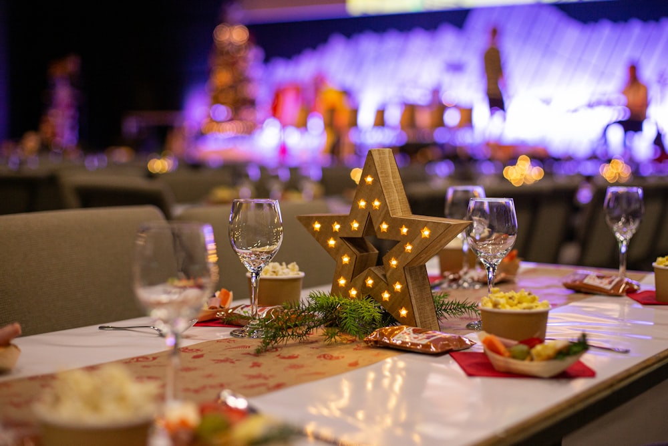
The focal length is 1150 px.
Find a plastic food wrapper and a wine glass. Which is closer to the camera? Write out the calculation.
Plastic food wrapper: pixel (417, 340), depth ≈ 158.9 cm
Wine glass: pixel (174, 280), depth ≈ 129.9 cm
Compare the depths: 129.9 < 158.9
Closer to the camera: wine glass
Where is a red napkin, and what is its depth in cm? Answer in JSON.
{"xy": [487, 369], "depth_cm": 150.0}
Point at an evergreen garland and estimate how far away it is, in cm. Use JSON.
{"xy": [339, 319], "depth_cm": 169.5}
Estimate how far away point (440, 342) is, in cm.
158.2
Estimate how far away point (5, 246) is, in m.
1.92
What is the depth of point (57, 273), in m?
2.00
